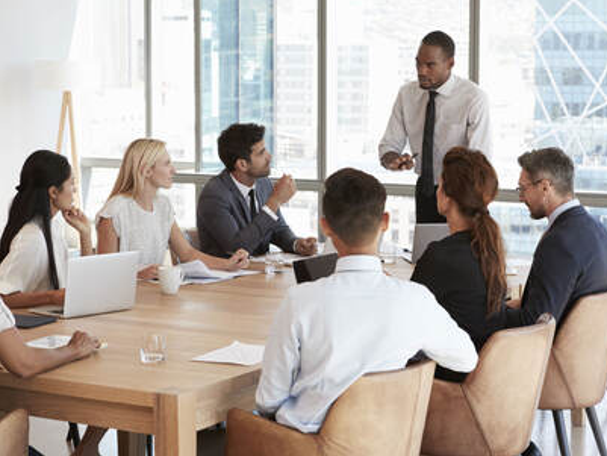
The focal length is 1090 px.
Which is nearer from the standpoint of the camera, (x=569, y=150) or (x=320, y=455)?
(x=320, y=455)

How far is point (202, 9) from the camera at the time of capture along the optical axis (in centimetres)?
953

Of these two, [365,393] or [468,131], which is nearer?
[365,393]

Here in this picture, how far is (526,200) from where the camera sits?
440cm

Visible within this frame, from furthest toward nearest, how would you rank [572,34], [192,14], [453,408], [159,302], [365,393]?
[192,14] > [572,34] > [159,302] > [453,408] > [365,393]

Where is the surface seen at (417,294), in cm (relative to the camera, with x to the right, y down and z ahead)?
(31, 18, 298)

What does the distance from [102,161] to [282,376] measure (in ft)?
25.2

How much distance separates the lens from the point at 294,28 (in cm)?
924

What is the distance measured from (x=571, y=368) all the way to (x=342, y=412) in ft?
5.00

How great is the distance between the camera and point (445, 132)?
628cm

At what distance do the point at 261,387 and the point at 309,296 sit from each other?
11.7 inches

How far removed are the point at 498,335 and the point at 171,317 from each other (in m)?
1.22

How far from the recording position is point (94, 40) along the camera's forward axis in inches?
410

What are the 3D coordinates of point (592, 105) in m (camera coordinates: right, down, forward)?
(2.17, -0.92, 8.12)

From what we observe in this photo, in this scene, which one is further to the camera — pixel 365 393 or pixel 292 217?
pixel 292 217

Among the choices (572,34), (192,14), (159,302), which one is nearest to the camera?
(159,302)

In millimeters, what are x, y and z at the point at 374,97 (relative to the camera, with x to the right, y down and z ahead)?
(587, -1073, 8956)

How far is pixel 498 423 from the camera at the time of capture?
3487mm

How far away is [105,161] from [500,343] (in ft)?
24.3

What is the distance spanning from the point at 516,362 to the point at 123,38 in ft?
24.4

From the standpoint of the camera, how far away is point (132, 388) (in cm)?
296

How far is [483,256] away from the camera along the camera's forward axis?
144 inches

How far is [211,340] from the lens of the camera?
3591 mm
